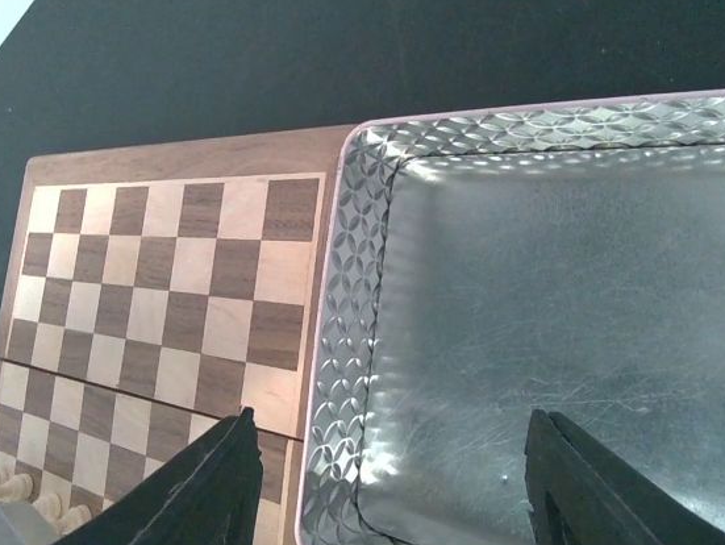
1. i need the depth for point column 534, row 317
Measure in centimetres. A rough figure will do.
Roughly 20 centimetres.
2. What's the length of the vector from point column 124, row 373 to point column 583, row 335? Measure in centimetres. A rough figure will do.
Roughly 24 centimetres.
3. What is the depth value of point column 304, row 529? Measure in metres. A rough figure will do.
Roughly 0.19 metres.
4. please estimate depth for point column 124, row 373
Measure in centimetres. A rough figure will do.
Roughly 29 centimetres.
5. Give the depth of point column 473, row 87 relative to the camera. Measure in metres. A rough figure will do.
Roughly 0.23 metres.
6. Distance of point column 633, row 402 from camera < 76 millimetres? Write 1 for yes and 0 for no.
0
